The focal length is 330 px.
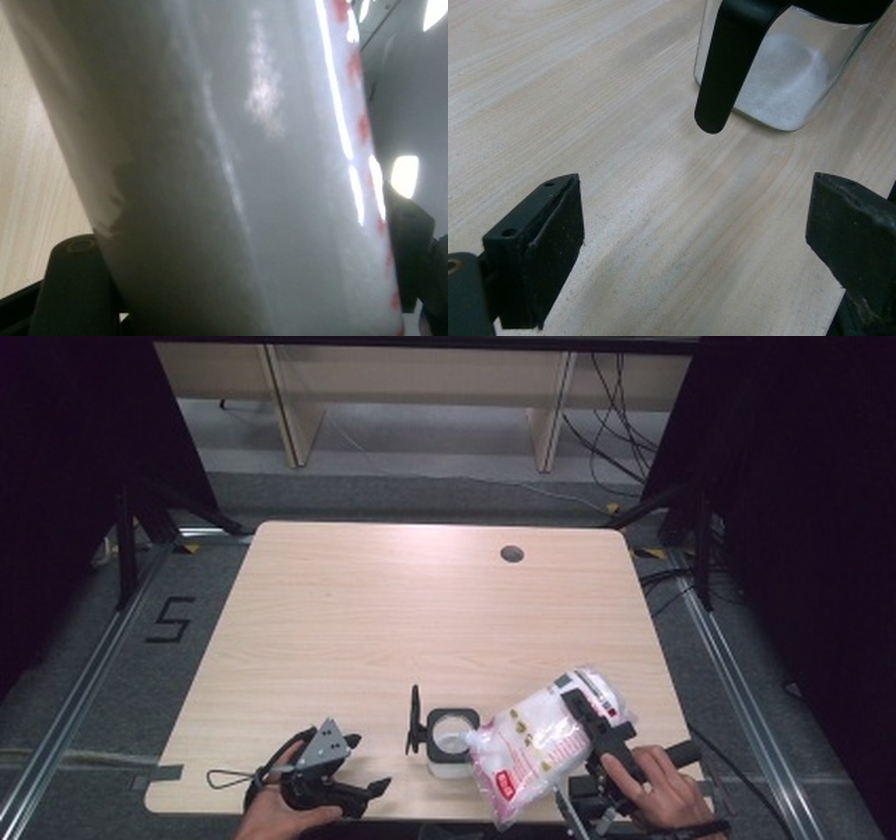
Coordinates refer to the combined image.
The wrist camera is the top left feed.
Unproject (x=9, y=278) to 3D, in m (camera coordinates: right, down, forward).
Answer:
(-0.148, 0.076, 0.227)

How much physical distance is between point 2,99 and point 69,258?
6.27 inches

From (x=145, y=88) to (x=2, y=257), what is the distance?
22.5 cm

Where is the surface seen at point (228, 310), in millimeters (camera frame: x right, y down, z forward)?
(1, 27, 62)

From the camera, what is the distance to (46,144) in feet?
0.768

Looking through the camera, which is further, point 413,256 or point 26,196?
point 26,196

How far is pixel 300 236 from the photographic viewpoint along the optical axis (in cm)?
6.1

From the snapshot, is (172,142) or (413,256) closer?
(172,142)

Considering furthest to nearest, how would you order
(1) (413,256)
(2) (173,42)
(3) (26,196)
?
(3) (26,196) > (1) (413,256) > (2) (173,42)

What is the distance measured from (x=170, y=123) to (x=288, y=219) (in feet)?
0.088

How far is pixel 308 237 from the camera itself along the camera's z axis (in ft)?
0.202

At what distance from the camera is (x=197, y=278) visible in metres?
0.061

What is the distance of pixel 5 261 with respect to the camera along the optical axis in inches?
8.62

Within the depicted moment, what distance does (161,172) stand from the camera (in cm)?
5.4

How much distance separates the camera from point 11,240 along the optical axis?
221 mm

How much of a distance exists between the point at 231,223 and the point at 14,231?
22.0 cm

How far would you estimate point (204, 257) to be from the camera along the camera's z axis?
0.194 ft

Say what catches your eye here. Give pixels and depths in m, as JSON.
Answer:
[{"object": "bag", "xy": [228, 170], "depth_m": 0.055}]
